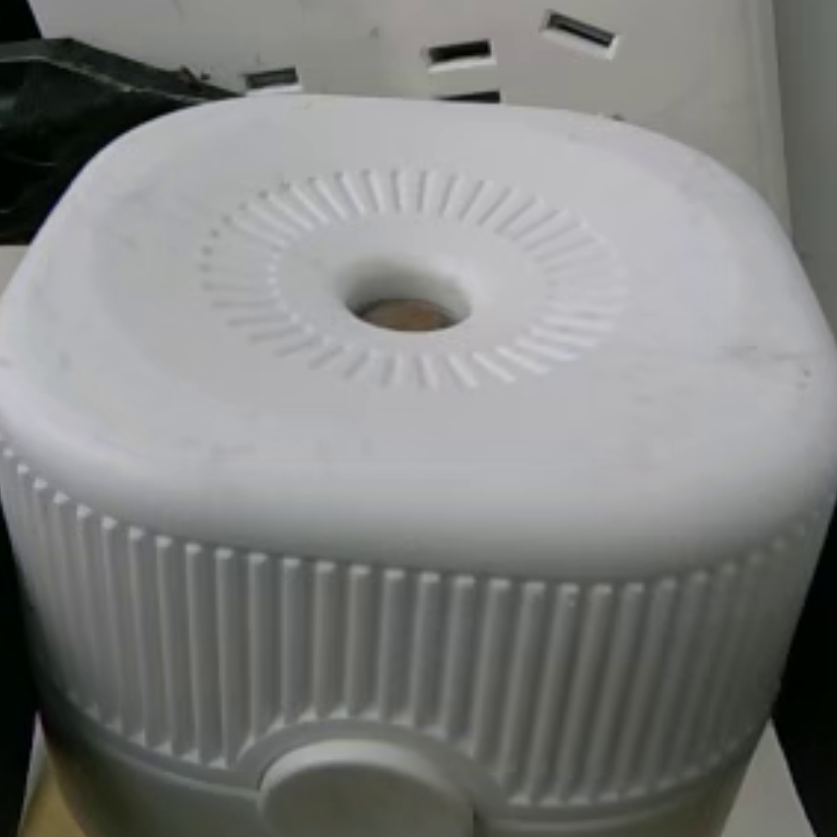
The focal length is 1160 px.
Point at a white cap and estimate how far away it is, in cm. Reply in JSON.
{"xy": [418, 616], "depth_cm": 6.3}
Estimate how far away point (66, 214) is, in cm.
8.8
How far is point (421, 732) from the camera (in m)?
0.066
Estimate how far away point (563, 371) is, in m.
0.072
